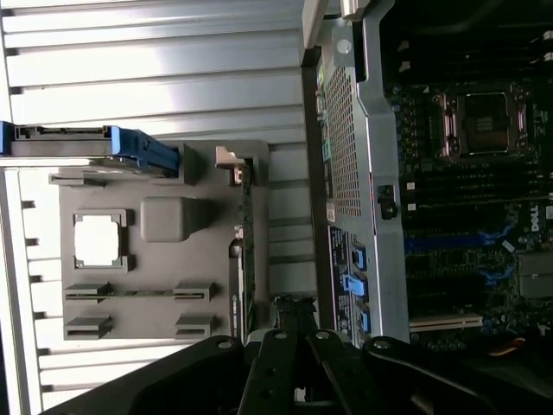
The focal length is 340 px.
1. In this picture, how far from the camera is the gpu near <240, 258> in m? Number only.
0.281
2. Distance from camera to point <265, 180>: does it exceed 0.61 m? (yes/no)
no
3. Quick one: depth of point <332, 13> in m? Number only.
0.262
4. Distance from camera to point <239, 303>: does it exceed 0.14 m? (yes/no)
yes
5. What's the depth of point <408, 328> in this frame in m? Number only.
0.196
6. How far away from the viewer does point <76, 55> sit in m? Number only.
0.355
